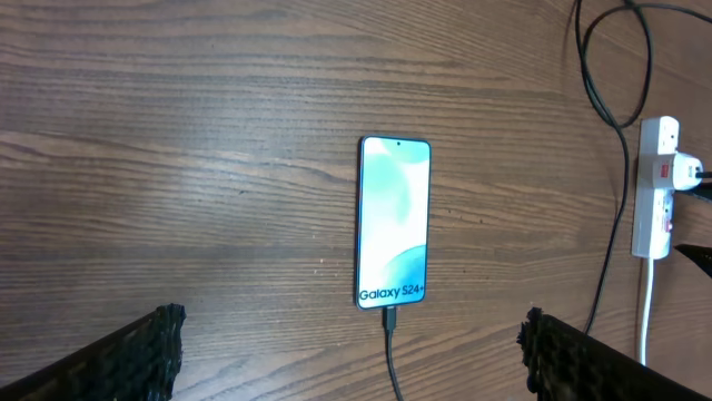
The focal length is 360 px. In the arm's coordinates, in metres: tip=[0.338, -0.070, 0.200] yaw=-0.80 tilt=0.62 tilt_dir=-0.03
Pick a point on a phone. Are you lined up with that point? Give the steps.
Phone: pixel (392, 221)
Going straight down, the gripper lands at: (233, 234)
Gap right in the picture ~ 0.141 m
Gap up in the picture ~ 0.006 m
Picture right, in the arm's axes = (cos(yaw), sin(yaw)) = (cos(-0.80), sin(-0.80)) = (0.697, -0.717)
Picture up, in the arm's axes = (-sin(yaw), cos(yaw)) = (0.717, 0.697)
Move = gap right * picture right + gap up * picture up = 0.141 * (0.697, -0.717) + 0.006 * (0.717, 0.697) = (0.103, -0.097) m
Goal = tip + move = (0.338, -0.070) + (0.103, -0.097) = (0.441, -0.167) m
Length of the move = sqrt(0.103**2 + (-0.097)**2) = 0.141 m
Lined up (within 0.02 m)? 0.141 >= 0.02, so no
